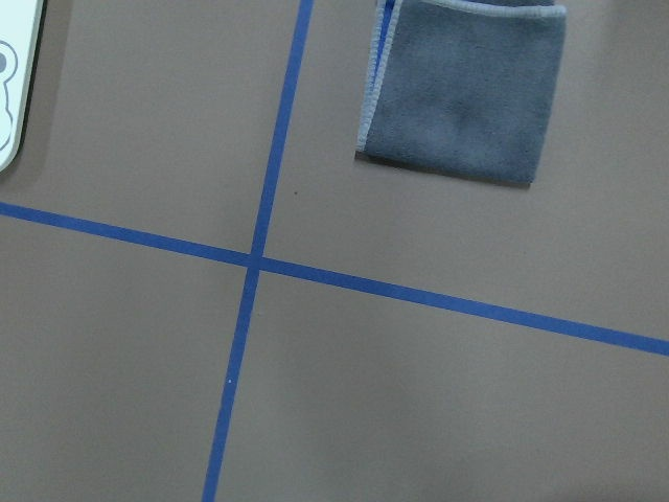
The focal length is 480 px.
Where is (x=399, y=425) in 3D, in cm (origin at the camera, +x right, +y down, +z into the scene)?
(4.7, 12.8, 35.3)

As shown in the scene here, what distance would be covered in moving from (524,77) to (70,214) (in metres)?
0.35

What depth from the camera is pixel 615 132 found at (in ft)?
1.09

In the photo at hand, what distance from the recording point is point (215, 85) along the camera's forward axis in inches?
14.44

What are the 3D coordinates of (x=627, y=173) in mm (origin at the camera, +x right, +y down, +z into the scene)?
(200, -52, 331)

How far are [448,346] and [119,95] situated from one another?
315mm

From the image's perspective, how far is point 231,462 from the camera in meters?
0.37

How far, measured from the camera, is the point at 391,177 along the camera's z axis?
35.1 cm

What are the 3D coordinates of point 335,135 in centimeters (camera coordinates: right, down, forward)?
(-0.1, -8.4, 35.6)

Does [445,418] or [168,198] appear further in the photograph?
[168,198]

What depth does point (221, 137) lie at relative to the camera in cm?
36.7

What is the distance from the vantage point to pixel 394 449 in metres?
0.35

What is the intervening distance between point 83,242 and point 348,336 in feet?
0.73

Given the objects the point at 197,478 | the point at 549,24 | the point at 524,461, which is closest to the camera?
the point at 549,24

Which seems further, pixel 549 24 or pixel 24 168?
pixel 24 168

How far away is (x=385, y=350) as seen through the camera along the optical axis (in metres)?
0.35

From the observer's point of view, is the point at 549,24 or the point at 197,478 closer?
the point at 549,24

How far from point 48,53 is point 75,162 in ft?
0.30

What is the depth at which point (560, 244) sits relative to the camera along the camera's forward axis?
337 mm

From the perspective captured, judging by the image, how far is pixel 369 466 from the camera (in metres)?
0.36

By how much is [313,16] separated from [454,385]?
289 millimetres

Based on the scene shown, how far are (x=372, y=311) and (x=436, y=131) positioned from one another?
0.14 m

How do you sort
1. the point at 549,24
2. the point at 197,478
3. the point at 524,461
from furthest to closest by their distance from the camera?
the point at 197,478 → the point at 524,461 → the point at 549,24
